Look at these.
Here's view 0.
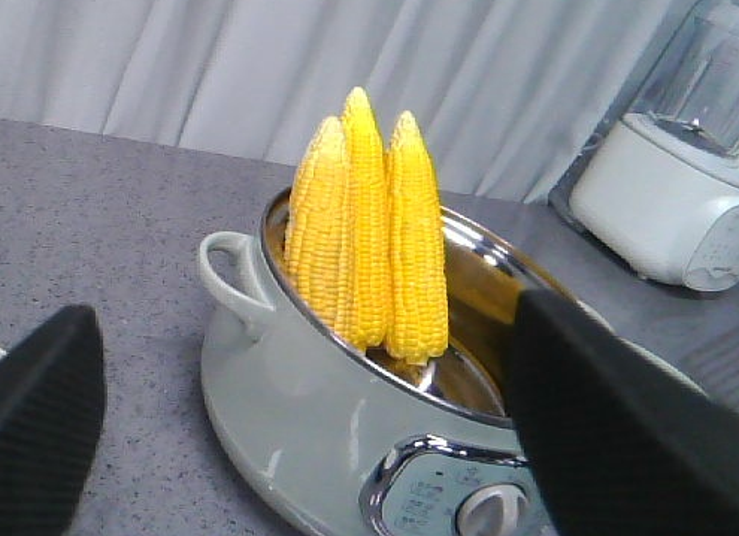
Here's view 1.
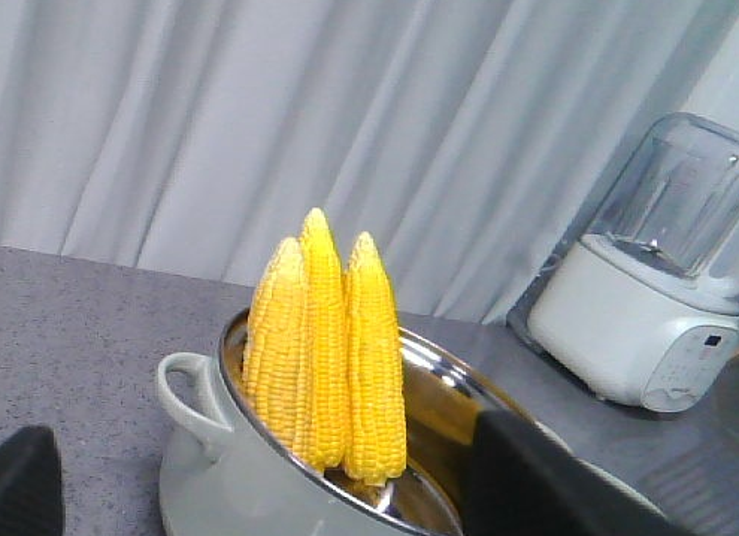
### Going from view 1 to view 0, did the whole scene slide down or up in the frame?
up

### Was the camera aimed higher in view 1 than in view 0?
yes

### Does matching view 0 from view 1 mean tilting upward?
no

